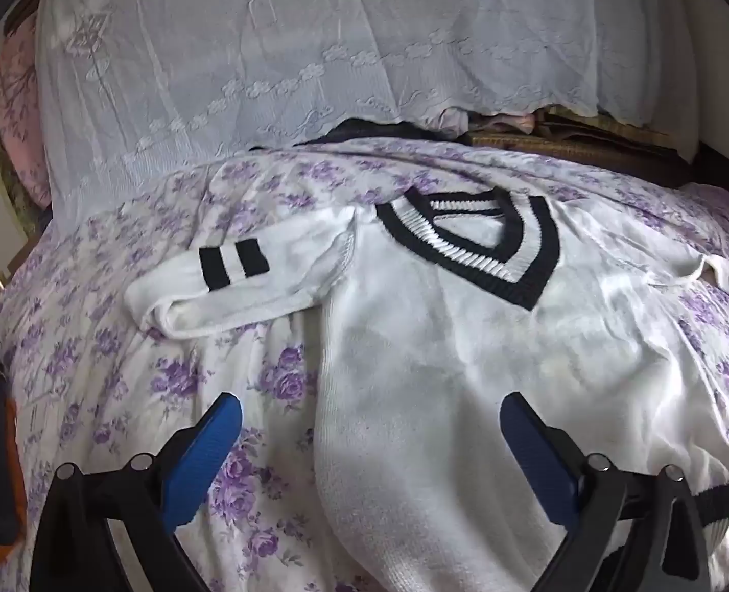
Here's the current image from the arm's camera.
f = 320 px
Query: Please identify which of the spot at 220,301 and the spot at 378,48 is nearest the camera. Use a full sentence.
Result: Measured from the camera, the closer of the spot at 220,301 and the spot at 378,48 is the spot at 220,301.
Query: Please identify which of the spot at 408,288 and the spot at 236,557 is nearest the camera. Use a full sentence.
Result: Measured from the camera, the closer of the spot at 408,288 and the spot at 236,557 is the spot at 236,557.
Query: Please identify which of the spot at 553,456 and the spot at 617,250 is nearest the camera. Use a full sentence.
Result: Measured from the camera, the closer of the spot at 553,456 and the spot at 617,250 is the spot at 553,456.
Query: How far apart, point to point, are the spot at 378,48 and the spot at 236,557? Use a full sentence.
Result: The 3D distance between the spot at 378,48 and the spot at 236,557 comes to 76.1 centimetres.
